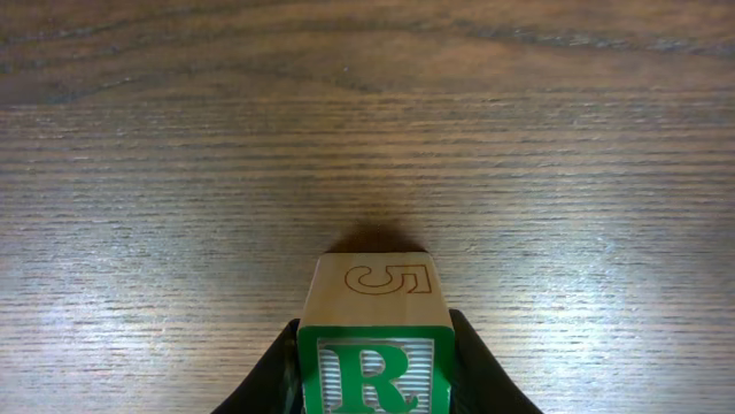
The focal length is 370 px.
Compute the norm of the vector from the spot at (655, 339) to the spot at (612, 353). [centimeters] Roughly 1.2 centimeters in a straight line.
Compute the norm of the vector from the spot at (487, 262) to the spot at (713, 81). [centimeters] Roughly 6.6 centimeters in a straight line.
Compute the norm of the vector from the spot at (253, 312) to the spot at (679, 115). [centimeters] Roughly 12.0 centimeters in a straight line.
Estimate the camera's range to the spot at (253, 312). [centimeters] The camera is 10.7 centimeters from the spot at (253, 312).
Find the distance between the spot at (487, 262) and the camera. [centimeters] Close to 10.1 centimeters.
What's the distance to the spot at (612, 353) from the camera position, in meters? Somewhere near 0.110 meters.
